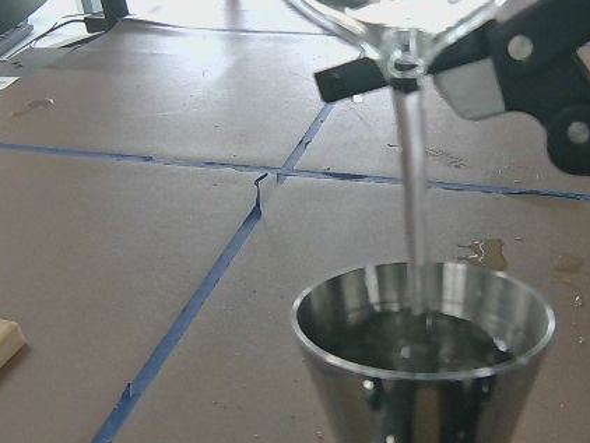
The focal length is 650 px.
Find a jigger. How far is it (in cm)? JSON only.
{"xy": [422, 436], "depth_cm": 16.1}
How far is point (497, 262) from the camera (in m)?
0.464
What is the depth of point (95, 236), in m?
0.503
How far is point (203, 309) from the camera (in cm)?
42.5
